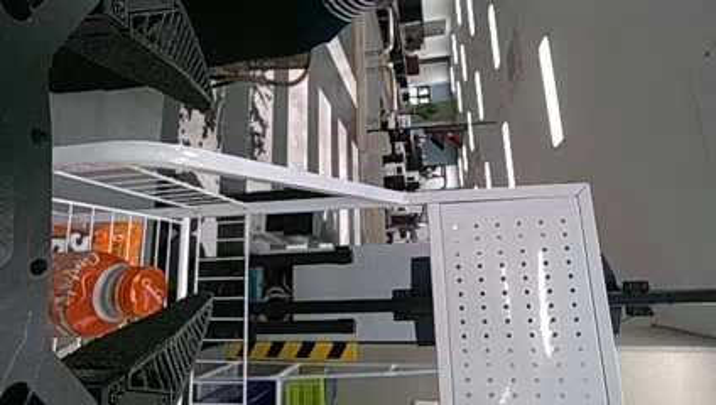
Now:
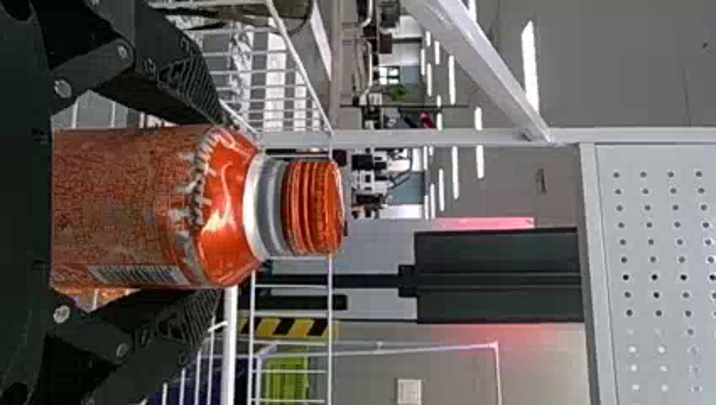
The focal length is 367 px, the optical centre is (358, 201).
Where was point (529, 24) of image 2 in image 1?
[544, 40]
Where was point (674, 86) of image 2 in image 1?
[687, 95]
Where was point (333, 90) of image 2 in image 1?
[359, 117]
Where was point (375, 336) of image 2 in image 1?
[389, 358]
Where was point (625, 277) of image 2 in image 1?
[462, 308]
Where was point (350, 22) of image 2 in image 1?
[372, 51]
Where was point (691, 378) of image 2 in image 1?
[510, 387]
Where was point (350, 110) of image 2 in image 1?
[378, 135]
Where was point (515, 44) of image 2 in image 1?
[534, 62]
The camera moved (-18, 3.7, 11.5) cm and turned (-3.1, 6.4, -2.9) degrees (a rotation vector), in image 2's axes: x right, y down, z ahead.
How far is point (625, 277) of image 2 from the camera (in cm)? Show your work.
In image 1: (462, 308)
Lens distortion: small
Without the rotation = (462, 308) rotated by (3.1, -6.4, 2.9) degrees = (413, 288)
Disparity in x = 413 - 625 = -212 px
Pixels from centre = 413 - 358 = 55 px
Depth = (focal length * move right - pixels from centre * move ahead) / disparity = (367 * (-18) - 55 * 11.5) / (-212) = (-6606 - 632.5) / (-212) = -7238.5 / (-212) = 34.1 cm
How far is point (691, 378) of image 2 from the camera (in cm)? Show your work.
In image 1: (510, 387)
Lens distortion: small
Without the rotation = (510, 387) rotated by (3.1, -6.4, 2.9) degrees = (452, 362)
Disparity in x = 452 - 691 = -239 px
Pixels from centre = 452 - 358 = 94 px
Depth = (focal length * move right - pixels from centre * move ahead) / disparity = (367 * (-18) - 94 * 11.5) / (-239) = (-6606 - 1081) / (-239) = -7687 / (-239) = 32.2 cm
